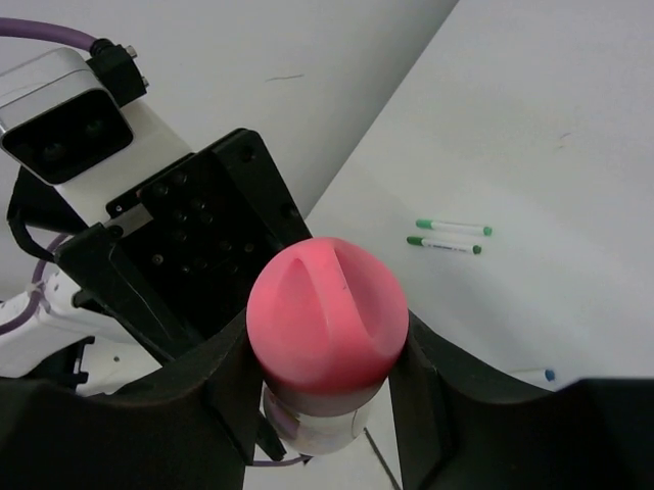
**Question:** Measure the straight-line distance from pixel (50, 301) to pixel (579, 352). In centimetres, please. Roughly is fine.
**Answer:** 51 centimetres

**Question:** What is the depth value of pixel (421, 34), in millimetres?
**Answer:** 811 millimetres

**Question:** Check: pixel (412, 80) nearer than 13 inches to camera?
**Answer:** no

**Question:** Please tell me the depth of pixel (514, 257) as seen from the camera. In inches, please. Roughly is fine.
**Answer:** 20 inches

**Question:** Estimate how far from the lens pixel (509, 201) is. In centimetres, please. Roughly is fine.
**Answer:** 54 centimetres

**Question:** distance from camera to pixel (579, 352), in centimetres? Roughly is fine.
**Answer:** 43 centimetres

